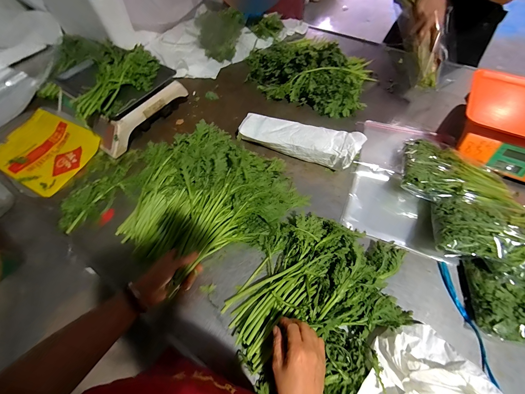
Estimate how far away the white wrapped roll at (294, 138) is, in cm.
63.9
